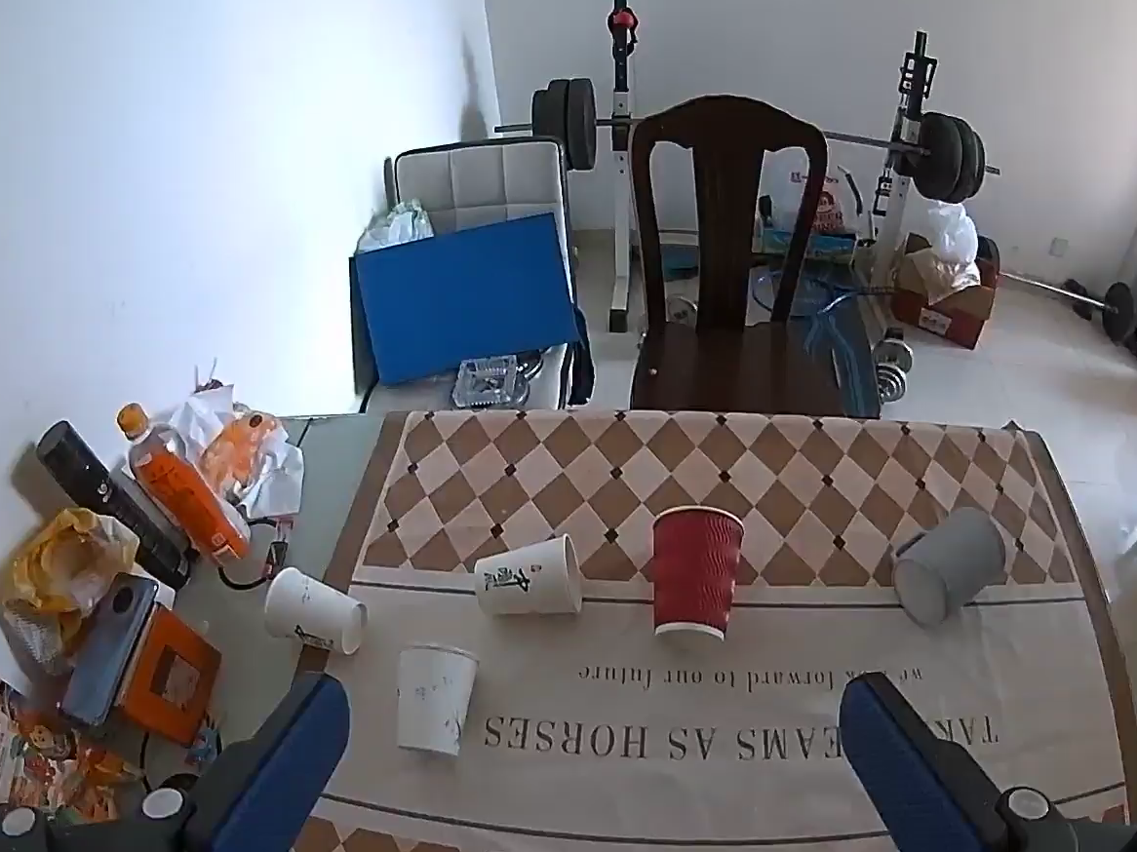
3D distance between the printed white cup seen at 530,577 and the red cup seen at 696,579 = 14.4 centimetres
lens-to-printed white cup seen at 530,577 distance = 52.4 centimetres
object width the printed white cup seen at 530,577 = 6.2 centimetres
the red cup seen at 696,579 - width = 8.1 centimetres
